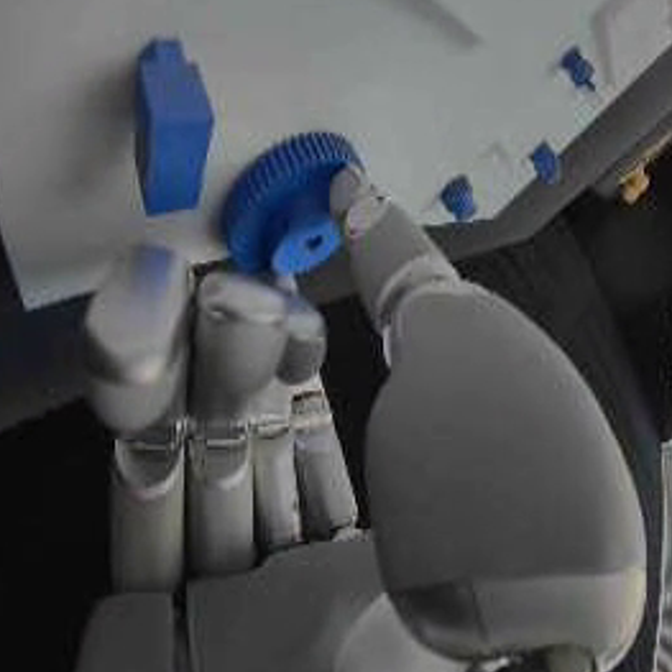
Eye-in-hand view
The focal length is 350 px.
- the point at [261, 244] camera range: 5.0 inches
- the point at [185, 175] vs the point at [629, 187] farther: The point at [629, 187]
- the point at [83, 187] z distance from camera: 3.1 inches
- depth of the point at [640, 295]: 78.6 inches
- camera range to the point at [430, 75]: 4.6 inches
